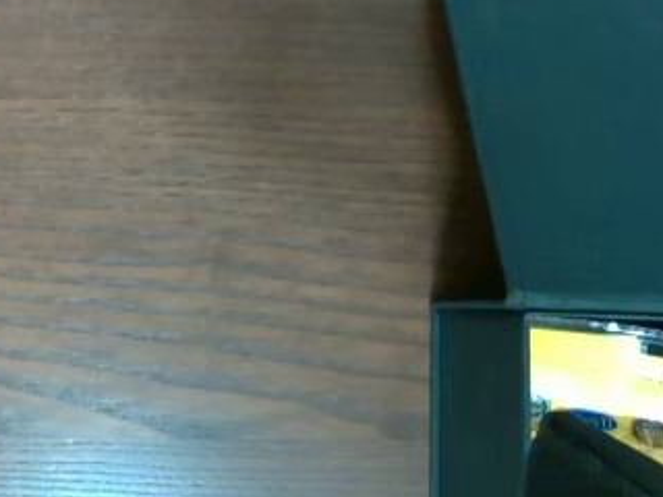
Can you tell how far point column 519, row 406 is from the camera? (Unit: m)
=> Approx. 0.217 m.
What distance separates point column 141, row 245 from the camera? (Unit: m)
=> Approx. 0.272 m.
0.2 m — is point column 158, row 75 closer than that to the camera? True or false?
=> False.
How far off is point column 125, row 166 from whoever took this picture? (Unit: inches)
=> Approx. 10.8 in.
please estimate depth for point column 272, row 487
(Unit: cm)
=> Approx. 27.4 cm.
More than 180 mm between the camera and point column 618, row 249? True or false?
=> True.
